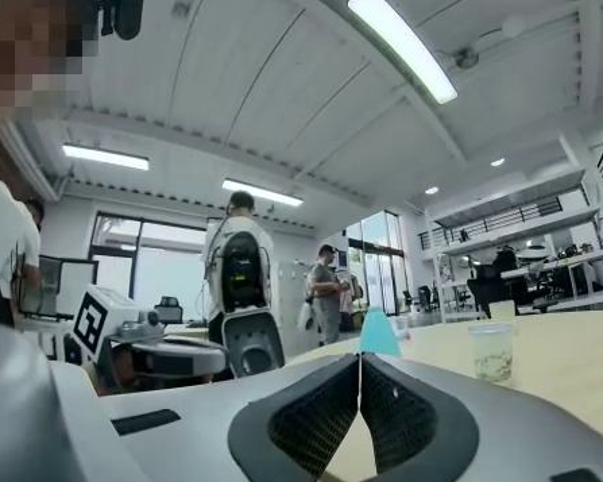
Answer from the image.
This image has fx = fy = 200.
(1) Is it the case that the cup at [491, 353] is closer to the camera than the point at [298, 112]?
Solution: yes
